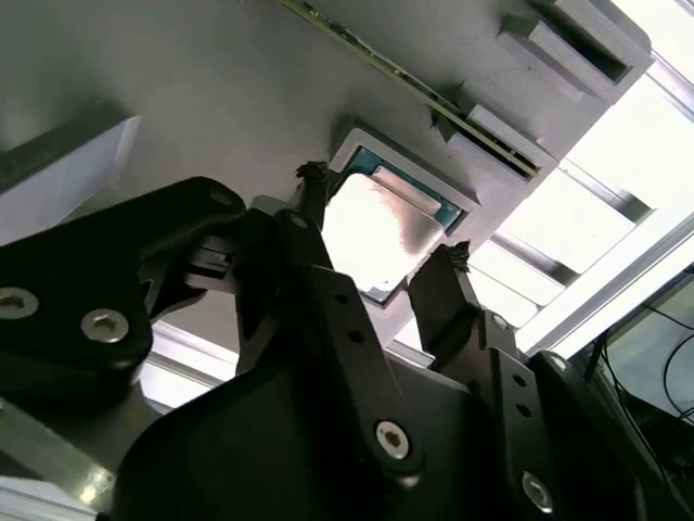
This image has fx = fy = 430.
Please verify whether the lens is less than 7.3 cm from the surface at (115,104). Return JSON. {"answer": false}
The surface at (633,114) is how far from the surface at (639,205) (centimeters)? Roughly is fine. Return JSON. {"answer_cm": 4}
Pick the nearer of the surface at (633,114) and the surface at (618,272). Return JSON. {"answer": "surface at (633,114)"}
Is the camera closer to the surface at (187,283) than to the surface at (639,205)? Return JSON. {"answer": true}
Distance from camera to the surface at (511,403): does it exceed 10 cm? Return JSON. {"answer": false}
Tell me how far into the scene the surface at (225,200) sits, measured from the camera. (in centimeters) Roughly is fine. Return JSON. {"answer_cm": 11}
